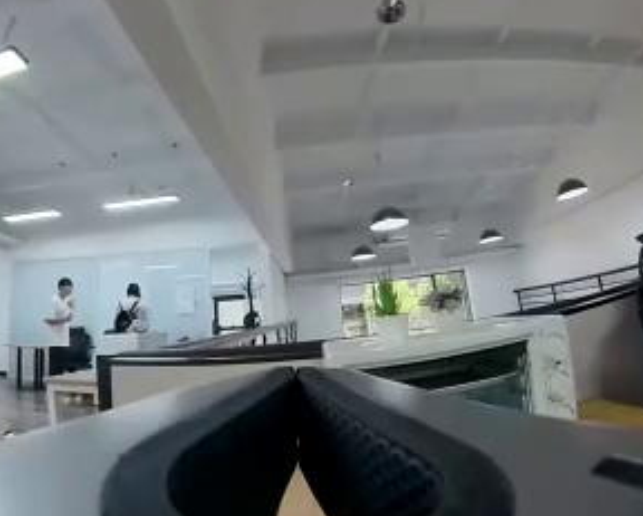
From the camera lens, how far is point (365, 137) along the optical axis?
14.983 feet

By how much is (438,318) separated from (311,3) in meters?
3.024

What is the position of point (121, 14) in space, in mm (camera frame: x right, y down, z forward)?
(-692, -835, 865)

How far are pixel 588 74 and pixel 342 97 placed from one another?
3546 mm

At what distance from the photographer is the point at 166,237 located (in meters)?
4.981

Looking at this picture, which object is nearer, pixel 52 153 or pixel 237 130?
pixel 237 130

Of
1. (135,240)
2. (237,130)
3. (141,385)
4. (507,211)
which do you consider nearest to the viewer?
(141,385)

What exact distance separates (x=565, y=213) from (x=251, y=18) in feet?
19.442

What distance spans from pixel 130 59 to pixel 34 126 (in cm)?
185.5

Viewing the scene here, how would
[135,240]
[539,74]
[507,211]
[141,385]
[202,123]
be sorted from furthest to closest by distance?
[507,211] > [135,240] > [539,74] > [202,123] > [141,385]

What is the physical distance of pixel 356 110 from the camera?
4172 mm

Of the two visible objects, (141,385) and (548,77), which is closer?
(141,385)

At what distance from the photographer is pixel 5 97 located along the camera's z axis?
8.386ft

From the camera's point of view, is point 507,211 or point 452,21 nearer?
point 452,21

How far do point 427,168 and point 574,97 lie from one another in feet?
8.602

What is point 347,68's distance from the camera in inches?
130.26

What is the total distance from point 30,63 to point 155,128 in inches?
68.17

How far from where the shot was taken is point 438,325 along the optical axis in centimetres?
58.2

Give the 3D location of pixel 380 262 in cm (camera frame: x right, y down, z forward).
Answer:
(110.0, 9.4, 630.0)

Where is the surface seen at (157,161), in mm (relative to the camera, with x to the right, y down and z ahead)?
(-2500, -1425, 4629)

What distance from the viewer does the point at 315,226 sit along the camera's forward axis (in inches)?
254.97

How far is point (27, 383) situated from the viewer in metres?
4.077

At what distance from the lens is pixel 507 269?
6138 millimetres
